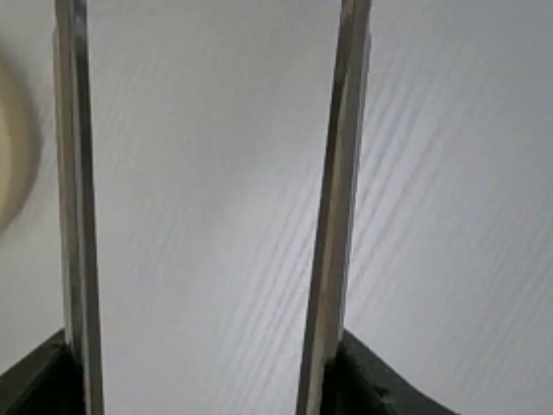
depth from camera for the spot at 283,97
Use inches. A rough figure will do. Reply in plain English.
In this image, the depth of the spot at 283,97 is roughly 12in.

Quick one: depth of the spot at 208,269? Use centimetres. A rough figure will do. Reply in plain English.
The estimated depth of the spot at 208,269 from the camera is 34cm.

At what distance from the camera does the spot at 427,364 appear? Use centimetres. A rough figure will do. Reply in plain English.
The spot at 427,364 has a depth from the camera of 35cm.

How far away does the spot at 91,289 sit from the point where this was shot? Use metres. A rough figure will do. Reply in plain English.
The spot at 91,289 appears at a camera distance of 0.34m.

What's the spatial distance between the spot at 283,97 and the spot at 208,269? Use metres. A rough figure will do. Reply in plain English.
The direct distance between the spot at 283,97 and the spot at 208,269 works out to 0.08m.

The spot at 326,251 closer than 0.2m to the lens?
no

